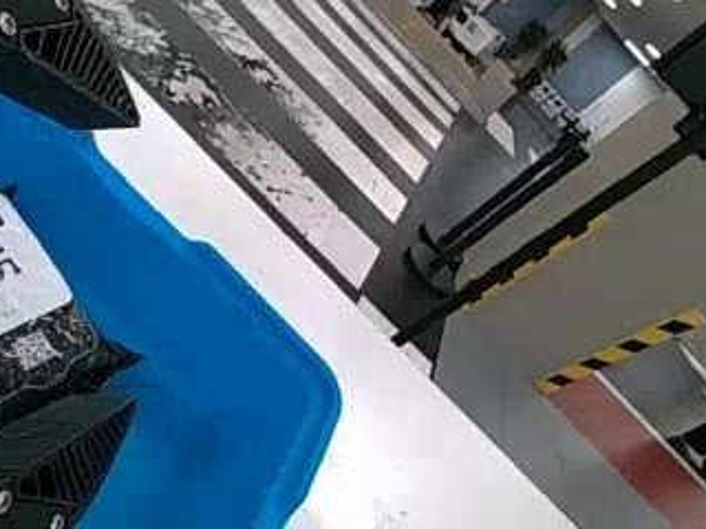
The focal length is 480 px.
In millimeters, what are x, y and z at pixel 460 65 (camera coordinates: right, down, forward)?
(1421, -2694, 6545)

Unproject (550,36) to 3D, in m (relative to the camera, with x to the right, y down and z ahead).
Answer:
(4.504, -5.264, 11.320)

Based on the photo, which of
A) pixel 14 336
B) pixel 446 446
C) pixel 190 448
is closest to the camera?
pixel 14 336

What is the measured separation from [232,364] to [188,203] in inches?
6.75

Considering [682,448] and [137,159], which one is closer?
[137,159]

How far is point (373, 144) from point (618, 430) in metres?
2.308

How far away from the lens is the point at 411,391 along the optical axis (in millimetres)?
441

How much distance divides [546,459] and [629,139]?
152.2 cm

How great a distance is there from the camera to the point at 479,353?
2332 mm

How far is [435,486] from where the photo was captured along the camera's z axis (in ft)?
1.280

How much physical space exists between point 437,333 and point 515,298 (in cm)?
47.4

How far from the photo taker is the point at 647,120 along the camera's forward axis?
2345mm

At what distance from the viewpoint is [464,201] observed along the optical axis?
367.1cm

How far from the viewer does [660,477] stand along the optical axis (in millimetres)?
3039

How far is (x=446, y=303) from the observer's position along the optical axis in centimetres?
164.6

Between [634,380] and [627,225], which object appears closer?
[627,225]

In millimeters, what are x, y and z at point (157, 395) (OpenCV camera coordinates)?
(-112, 76, 265)

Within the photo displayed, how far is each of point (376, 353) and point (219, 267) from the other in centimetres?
21.7

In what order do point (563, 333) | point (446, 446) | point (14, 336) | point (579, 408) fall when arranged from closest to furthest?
point (14, 336) < point (446, 446) < point (563, 333) < point (579, 408)

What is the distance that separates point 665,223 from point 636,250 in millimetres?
148

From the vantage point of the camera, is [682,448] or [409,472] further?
[682,448]

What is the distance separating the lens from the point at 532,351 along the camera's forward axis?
245.9 cm

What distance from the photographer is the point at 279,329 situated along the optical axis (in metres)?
0.259
